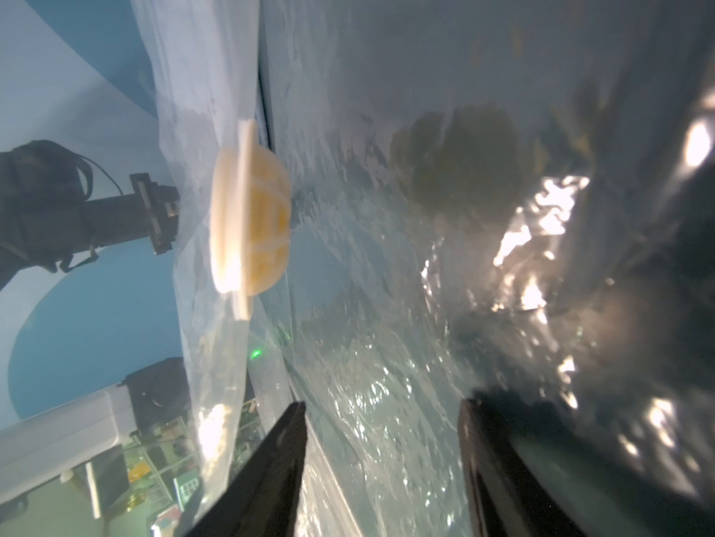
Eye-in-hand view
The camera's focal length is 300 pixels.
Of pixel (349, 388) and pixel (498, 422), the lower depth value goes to pixel (498, 422).
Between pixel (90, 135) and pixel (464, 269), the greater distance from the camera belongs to pixel (90, 135).
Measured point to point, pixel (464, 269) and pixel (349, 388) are 5.0 inches apart.
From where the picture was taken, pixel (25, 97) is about 17.2 inches away.
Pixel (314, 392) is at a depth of 10.0 inches.
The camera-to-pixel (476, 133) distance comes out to 2.6 inches.
